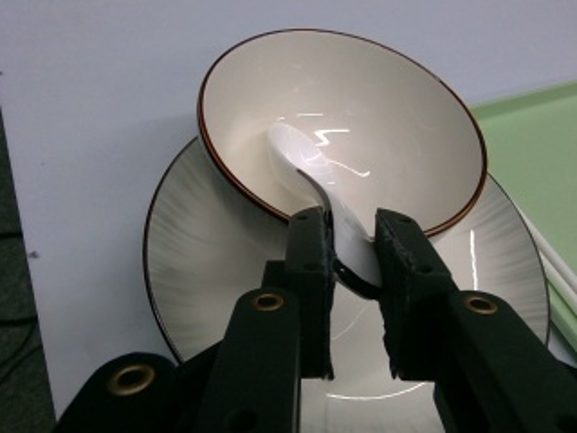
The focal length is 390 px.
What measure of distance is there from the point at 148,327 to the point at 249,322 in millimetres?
121

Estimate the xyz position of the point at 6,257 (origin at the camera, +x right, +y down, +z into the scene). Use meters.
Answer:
(-0.597, 0.086, 0.868)

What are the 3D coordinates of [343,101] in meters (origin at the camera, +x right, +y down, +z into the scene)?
(0.028, -0.058, 0.196)

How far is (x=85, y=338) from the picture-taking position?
0.164 m

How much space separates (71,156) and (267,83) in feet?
0.372

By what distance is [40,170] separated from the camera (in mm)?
205

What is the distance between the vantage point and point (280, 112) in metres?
0.190

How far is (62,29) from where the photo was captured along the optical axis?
0.270 meters

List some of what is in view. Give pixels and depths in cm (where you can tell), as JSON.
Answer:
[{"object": "spoon", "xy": [316, 177]}, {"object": "bowl", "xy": [341, 127], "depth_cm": 20.0}]

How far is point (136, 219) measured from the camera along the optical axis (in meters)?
0.198

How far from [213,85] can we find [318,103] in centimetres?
6.1

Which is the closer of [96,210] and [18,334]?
[96,210]

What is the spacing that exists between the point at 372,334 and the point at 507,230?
0.300 feet

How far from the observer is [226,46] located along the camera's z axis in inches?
11.42

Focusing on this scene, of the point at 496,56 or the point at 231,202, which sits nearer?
the point at 231,202

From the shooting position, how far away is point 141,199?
0.670ft

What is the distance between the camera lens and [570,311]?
0.672ft
